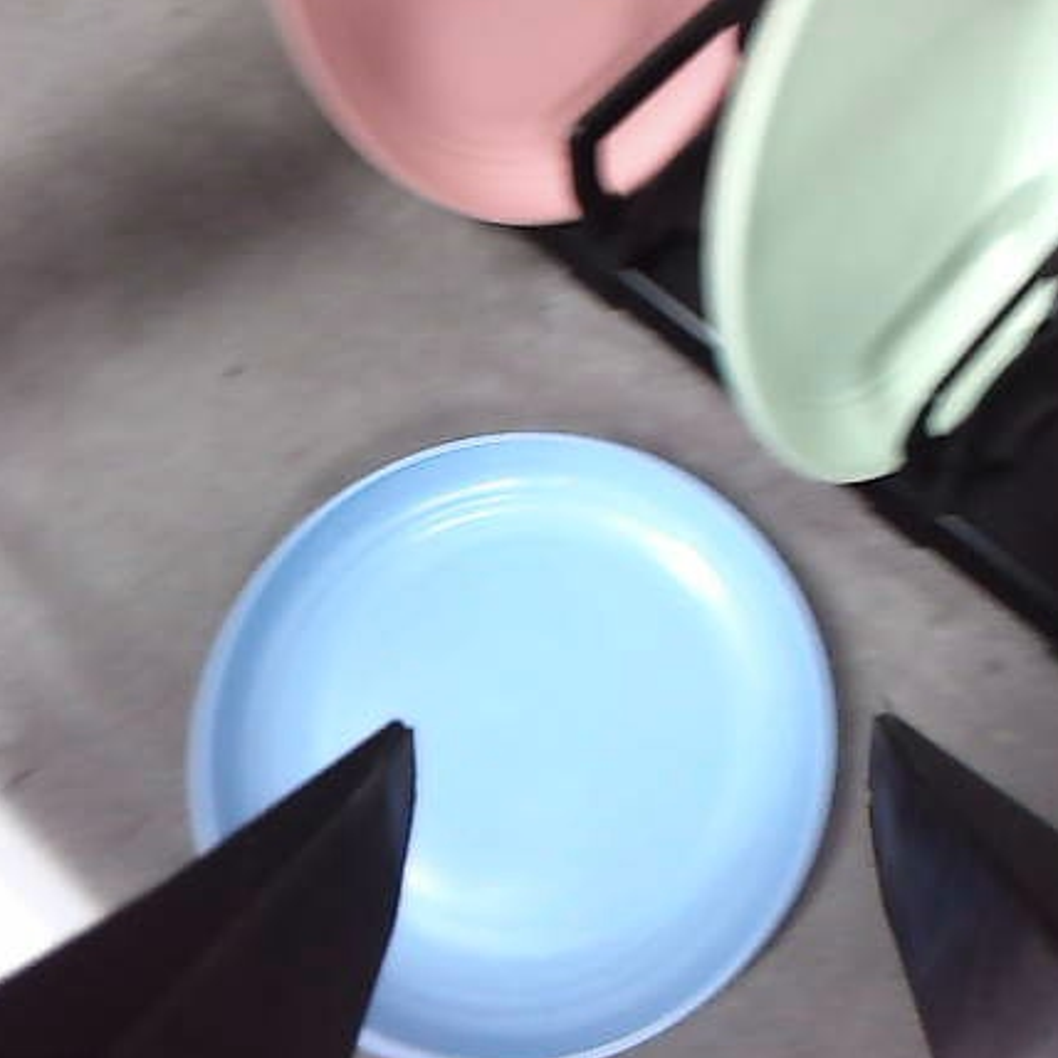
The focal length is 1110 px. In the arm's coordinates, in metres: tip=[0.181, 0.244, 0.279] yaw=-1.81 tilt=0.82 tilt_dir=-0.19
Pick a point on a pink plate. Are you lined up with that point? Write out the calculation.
Pink plate: pixel (498, 25)
Where the gripper would land, going straight down: (665, 931)
Error right in the picture ≈ -0.063 m
Error up in the picture ≈ 0.307 m
Picture right, in the arm's axes = (cos(yaw), sin(yaw)) = (cos(-1.81), sin(-1.81)) = (-0.237, -0.972)
Picture up, in the arm's axes = (-sin(yaw), cos(yaw)) = (0.972, -0.237)
Move = error right × picture right + error up × picture up = -0.063 × (-0.237, -0.972) + 0.307 × (0.972, -0.237) = (0.313, -0.012) m
New position = tip + move = (0.181, 0.244) + (0.313, -0.012) = (0.494, 0.232) m
Length of the move = √(0.313² + (-0.012)²) = 0.313 m
Lined up (within 0.02 m)? 0.313 ≥ 0.02, so no
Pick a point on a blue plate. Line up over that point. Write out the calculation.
Blue plate: pixel (532, 727)
Where the gripper would land, going straight down: (665, 931)
Error right in the picture ≈ -0.045 m
Error up in the picture ≈ 0.062 m
Picture right, in the arm's axes = (cos(yaw), sin(yaw)) = (cos(-1.81), sin(-1.81)) = (-0.237, -0.972)
Picture up, in the arm's axes = (-sin(yaw), cos(yaw)) = (0.972, -0.237)
Move = error right × picture right + error up × picture up = -0.045 × (-0.237, -0.972) + 0.062 × (0.972, -0.237) = (0.071, 0.029) m
New position = tip + move = (0.181, 0.244) + (0.071, 0.029) = (0.252, 0.273) m
Length of the move = √(0.071² + 0.029²) = 0.077 m
Lined up already (within 0.02 m)? 0.077 ≥ 0.02, so no
